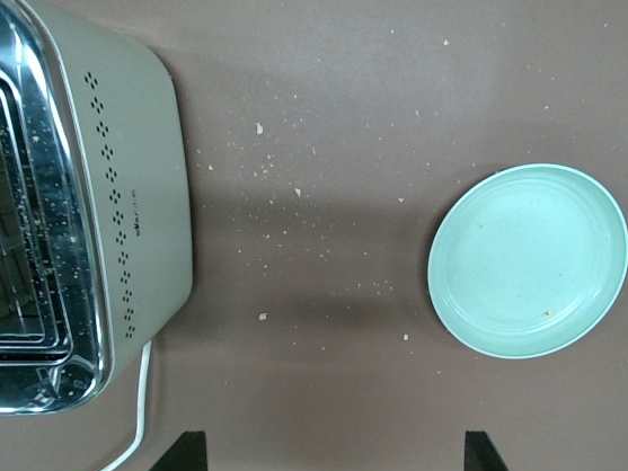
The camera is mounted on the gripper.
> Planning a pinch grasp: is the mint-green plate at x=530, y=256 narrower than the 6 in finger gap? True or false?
False.
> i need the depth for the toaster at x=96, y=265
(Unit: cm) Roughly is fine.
The toaster at x=96, y=265 sits about 25 cm away.
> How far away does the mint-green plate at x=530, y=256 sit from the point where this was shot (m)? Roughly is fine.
Its depth is about 0.44 m.
